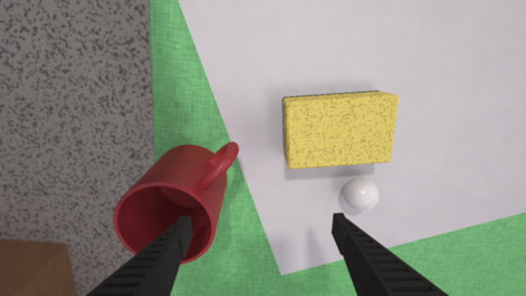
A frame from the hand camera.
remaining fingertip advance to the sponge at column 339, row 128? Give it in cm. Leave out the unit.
6.2
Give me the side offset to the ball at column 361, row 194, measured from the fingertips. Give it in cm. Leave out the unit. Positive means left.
-9.8
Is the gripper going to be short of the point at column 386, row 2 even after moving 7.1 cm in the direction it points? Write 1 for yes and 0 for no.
1
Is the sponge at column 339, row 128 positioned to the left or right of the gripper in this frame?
right
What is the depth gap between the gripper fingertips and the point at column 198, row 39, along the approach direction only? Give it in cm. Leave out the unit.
9.5
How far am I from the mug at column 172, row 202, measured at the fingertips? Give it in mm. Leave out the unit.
137
